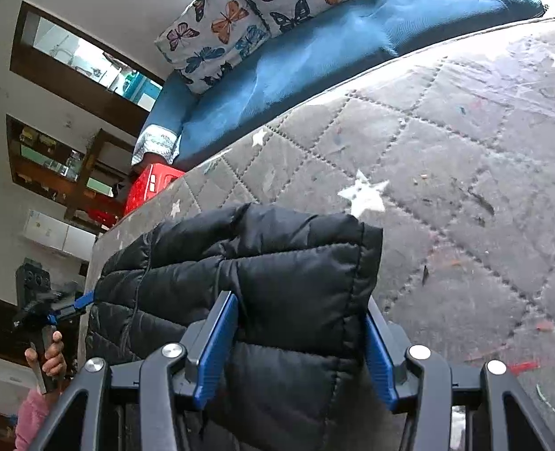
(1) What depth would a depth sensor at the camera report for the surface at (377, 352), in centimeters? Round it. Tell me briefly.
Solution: I'd estimate 8 centimeters.
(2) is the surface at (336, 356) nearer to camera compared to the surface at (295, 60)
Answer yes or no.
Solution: yes
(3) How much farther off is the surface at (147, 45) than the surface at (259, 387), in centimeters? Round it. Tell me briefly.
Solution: 135 centimeters, approximately.
